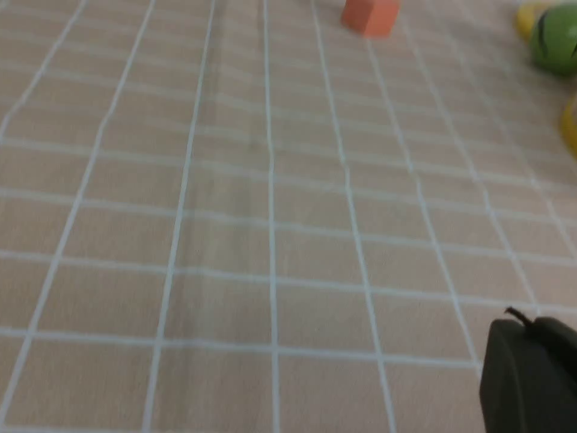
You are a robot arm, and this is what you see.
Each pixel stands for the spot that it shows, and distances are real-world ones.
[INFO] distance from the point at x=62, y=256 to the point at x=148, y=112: 12.7 cm
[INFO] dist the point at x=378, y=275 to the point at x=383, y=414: 7.7 cm
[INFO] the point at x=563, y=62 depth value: 51.6 cm
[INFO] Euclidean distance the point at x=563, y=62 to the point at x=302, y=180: 34.5 cm
